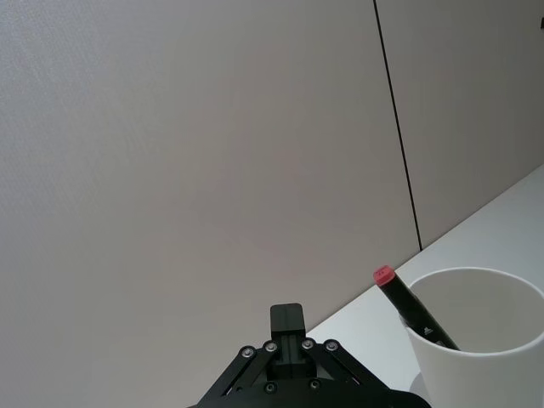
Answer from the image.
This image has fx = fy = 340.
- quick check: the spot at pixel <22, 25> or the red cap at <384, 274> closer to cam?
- The red cap at <384, 274>.
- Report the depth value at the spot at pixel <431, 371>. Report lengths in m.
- 0.208 m.
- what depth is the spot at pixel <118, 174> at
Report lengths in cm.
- 28.4 cm.
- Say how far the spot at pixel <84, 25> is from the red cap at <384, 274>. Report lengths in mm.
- 286 mm.
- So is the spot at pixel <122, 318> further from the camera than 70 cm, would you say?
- No.
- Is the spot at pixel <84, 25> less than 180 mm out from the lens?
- No.
